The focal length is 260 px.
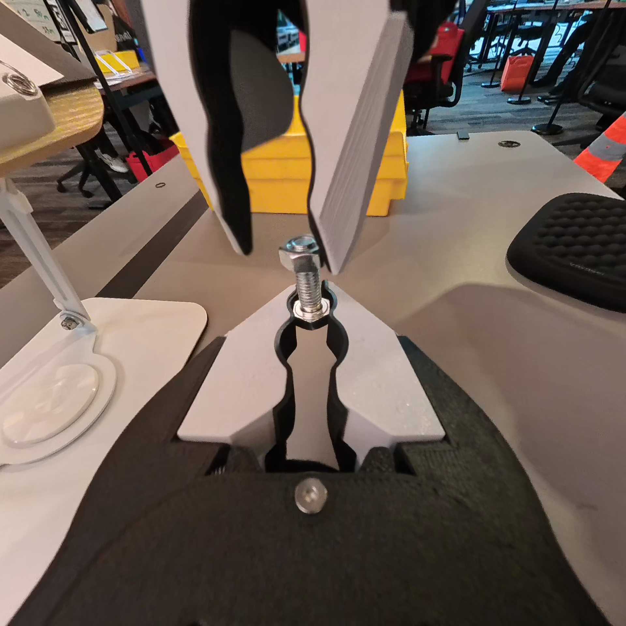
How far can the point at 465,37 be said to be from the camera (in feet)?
5.482

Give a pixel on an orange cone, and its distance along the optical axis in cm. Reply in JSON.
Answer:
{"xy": [606, 156], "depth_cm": 99.8}

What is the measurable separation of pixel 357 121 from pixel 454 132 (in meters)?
3.392

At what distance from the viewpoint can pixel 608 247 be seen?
0.812ft

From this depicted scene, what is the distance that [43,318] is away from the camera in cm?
27.9

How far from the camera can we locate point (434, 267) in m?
0.279

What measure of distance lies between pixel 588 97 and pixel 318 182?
2.868 meters

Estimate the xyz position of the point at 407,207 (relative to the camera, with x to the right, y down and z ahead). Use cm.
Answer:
(13.2, -14.7, 36.7)

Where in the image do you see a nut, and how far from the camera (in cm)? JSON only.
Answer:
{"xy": [309, 311], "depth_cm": 11.2}

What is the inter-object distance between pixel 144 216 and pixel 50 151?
29.9 centimetres

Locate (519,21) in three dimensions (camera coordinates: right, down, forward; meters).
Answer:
(2.954, -4.173, 3.762)

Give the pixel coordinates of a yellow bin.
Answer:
(379, 176)

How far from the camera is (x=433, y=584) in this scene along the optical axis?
3.9 cm

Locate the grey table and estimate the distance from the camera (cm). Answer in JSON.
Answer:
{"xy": [474, 338], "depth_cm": 21.7}

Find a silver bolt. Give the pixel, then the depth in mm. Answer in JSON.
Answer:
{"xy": [306, 288], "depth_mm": 103}

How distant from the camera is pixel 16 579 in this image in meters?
0.139

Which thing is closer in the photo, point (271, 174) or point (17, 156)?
point (17, 156)

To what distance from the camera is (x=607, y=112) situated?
166.2 centimetres

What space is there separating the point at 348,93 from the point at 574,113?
424.1cm

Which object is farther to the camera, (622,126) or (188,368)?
(622,126)

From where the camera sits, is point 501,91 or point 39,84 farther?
point 501,91

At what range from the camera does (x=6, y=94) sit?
12.1 centimetres
